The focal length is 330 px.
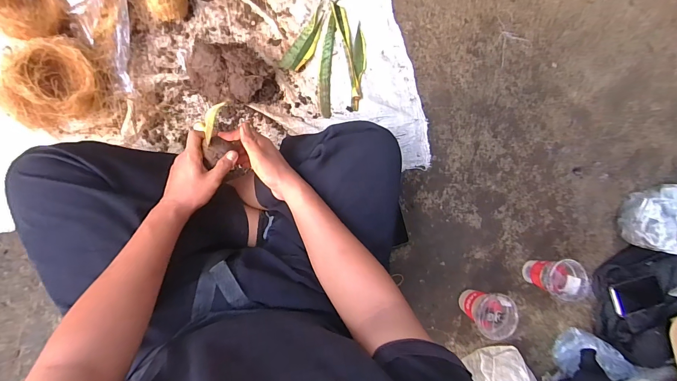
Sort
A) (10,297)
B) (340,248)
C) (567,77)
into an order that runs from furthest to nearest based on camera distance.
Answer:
(567,77) > (10,297) > (340,248)

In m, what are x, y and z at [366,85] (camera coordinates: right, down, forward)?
(0.065, -0.248, 0.774)

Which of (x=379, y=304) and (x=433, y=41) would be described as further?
(x=433, y=41)

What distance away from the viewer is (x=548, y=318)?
2.759 ft

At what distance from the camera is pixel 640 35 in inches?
33.85

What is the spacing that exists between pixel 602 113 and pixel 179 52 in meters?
1.04

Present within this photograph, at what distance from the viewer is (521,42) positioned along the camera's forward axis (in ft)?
2.72

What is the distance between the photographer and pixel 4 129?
0.65 m

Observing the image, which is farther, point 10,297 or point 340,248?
point 10,297

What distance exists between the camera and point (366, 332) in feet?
1.33

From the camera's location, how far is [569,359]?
81.5cm

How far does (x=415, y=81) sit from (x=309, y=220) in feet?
1.61

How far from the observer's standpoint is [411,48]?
80.3 cm

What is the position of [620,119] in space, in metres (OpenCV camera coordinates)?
(0.734, -0.185, 0.852)

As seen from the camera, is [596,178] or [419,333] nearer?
[419,333]

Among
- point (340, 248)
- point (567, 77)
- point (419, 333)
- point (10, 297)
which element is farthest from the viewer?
point (567, 77)

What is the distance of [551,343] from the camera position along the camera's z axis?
840 millimetres

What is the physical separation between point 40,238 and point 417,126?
0.71 meters

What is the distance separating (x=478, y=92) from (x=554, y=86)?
0.21 m

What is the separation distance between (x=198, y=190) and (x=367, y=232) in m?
0.27

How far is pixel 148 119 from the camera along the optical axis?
0.69m

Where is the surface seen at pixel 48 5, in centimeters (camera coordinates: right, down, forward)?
(-54.8, -34.9, 61.7)

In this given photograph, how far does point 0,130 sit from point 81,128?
0.500 feet
